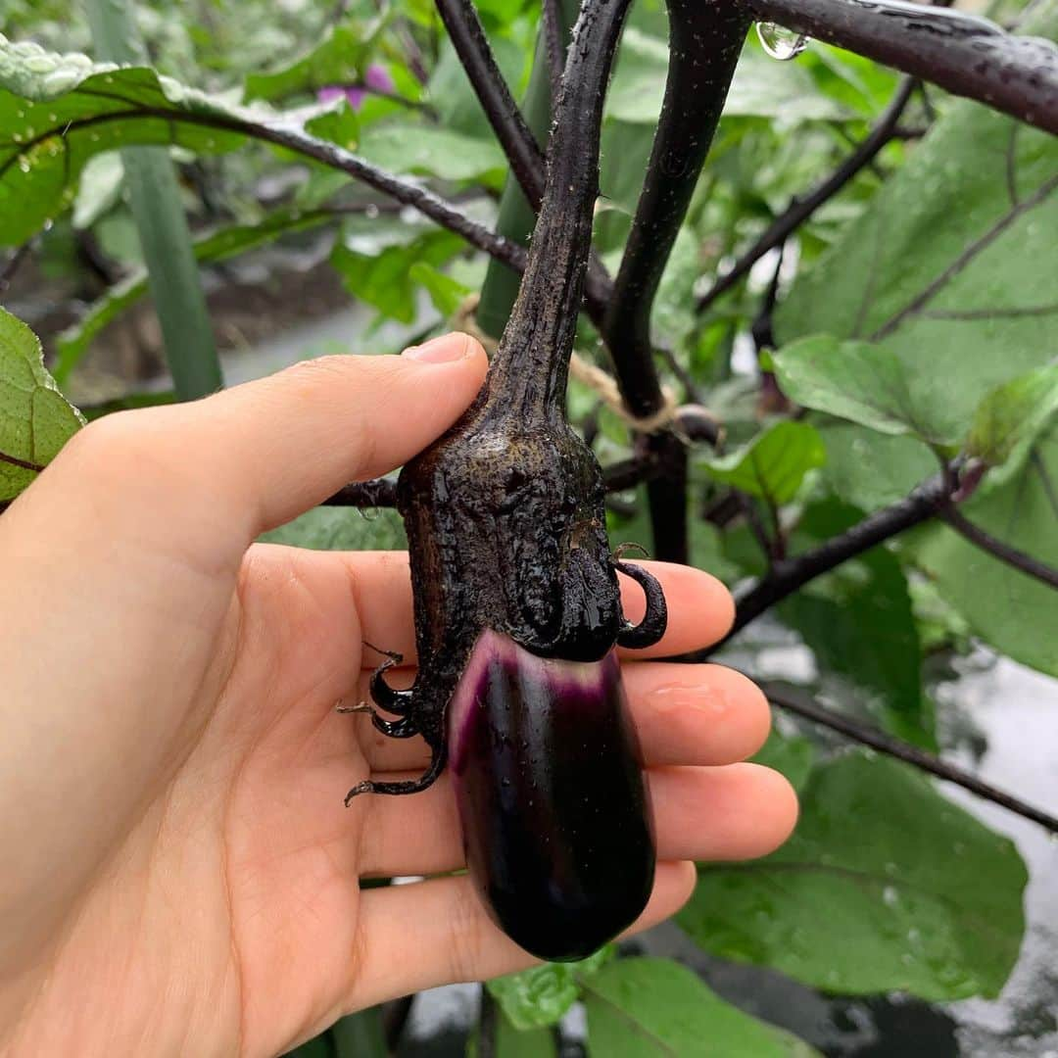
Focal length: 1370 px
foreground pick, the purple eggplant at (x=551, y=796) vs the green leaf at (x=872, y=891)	purple eggplant
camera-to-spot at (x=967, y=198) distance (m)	0.319
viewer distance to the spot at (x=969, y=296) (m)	0.317
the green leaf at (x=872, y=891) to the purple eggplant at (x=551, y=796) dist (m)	0.158
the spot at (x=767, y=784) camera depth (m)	0.316
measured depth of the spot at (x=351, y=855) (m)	0.299
